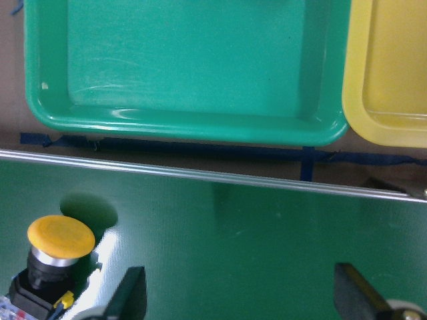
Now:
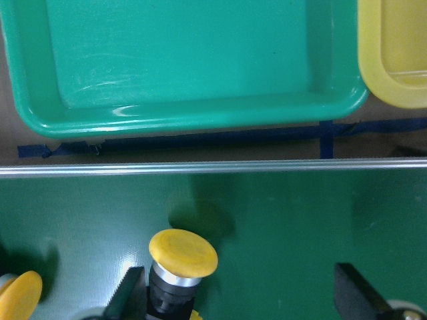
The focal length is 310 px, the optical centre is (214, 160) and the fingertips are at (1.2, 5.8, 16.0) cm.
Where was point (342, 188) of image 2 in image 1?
[322, 208]
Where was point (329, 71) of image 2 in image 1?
[317, 102]
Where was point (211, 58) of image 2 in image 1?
[211, 76]
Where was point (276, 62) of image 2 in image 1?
[270, 88]
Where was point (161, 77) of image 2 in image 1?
[164, 87]
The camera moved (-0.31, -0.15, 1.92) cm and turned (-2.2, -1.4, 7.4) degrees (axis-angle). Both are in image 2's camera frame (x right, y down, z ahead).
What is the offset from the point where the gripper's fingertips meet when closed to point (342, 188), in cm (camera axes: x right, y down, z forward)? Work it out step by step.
Match in image 1: (322, 208)
Lens distortion: small
With the camera's turn undone = (322, 208) rotated by (2.2, 1.4, -7.4) degrees = (335, 181)
Disparity in x = 335 − 342 = -7 px, too small to triangulate
Depth ≈ 17.4 cm
Right of the camera = (x − centre x) × depth ÷ focal length = (342 − 214) × 17.4 ÷ 310 = 7.2 cm
Down from the camera = (y − centre y) × depth ÷ focal length = (188 − 160) × 17.4 ÷ 310 = 1.6 cm
From the fingertips = (right, down, depth) − fingertips = (7.2, 1.6, 17.4) − (1.2, 5.8, 16.0) = (6.0, -4.2, 1.4) cm
Between the fingers? no
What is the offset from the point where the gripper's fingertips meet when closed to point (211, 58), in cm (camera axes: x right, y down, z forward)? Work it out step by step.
Match in image 1: (211, 76)
Lens distortion: small
With the camera's turn undone = (211, 76) rotated by (2.2, 1.4, -7.4) degrees = (207, 64)
Disparity in y = 64 − 58 = 6 px, too small to triangulate
Depth ≈ 23.2 cm
Right of the camera = (x − centre x) × depth ÷ focal length = (211 − 214) × 23.2 ÷ 310 = -0.2 cm
Down from the camera = (y − centre y) × depth ÷ focal length = (58 − 160) × 23.2 ÷ 310 = -7.6 cm
From the fingertips = (right, down, depth) − fingertips = (-0.2, -7.6, 23.2) − (1.2, 5.8, 16.0) = (-1.4, -13.4, 7.2) cm
Between the fingers? no
